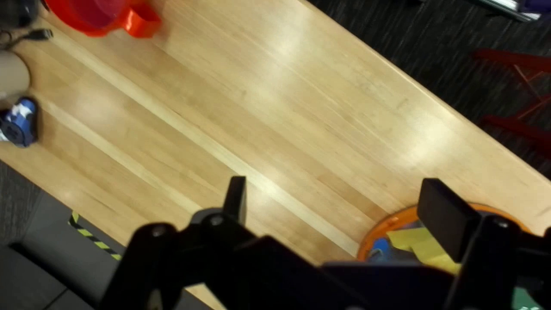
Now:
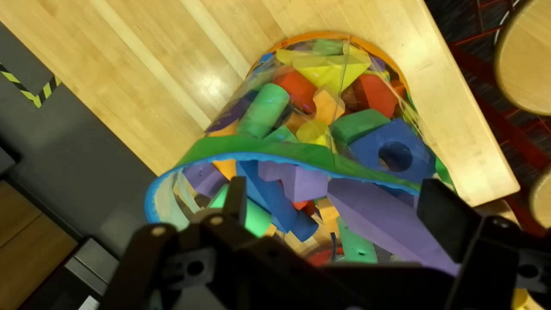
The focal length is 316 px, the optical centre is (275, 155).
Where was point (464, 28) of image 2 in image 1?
[515, 99]
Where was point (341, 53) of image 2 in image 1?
hidden
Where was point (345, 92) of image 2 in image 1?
hidden
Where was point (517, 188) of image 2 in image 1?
out of view
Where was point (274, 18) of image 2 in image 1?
[374, 202]
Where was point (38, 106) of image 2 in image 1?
hidden
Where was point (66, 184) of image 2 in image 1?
out of view
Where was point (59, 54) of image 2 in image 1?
hidden
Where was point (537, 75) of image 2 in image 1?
out of view
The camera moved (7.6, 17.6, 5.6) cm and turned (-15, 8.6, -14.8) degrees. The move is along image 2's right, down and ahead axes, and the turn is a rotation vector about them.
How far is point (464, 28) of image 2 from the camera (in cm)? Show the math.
In image 1: (515, 99)
Lens distortion: small
With the camera's turn undone = (515, 99) rotated by (15, -8.6, 14.8) degrees = (474, 76)
Shift in y = 76 − 28 = 48 px
Pixels from centre = 76 − 155 = -79 px
Depth = (focal length × move down − pixels from centre × move ahead) ÷ shift = (316 × 17.6 − (-79) × 5.6) ÷ 48 = (5561.6 − (-442.4)) ÷ 48 = 6004 ÷ 48 = 125.1 cm
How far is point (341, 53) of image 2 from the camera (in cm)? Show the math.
In image 1: hidden, so can't triangulate
Estimated depth ≈ 40.9 cm
